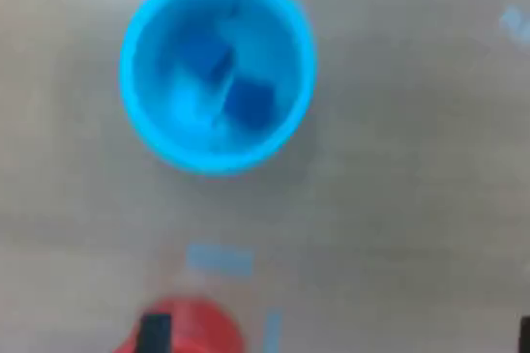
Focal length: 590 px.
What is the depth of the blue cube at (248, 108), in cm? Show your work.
True size ≈ 3.0 cm
Edges: (244, 126), (256, 80)
Apparent size = sqrt((256 - 244)^2 + (126 - 80)^2) = 48 px
Distance = focal length * true size / apparent size = 590 * 3.0 / 48 = 36.9 cm
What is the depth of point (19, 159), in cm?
39.3
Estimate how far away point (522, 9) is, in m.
0.353
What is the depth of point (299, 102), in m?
0.296
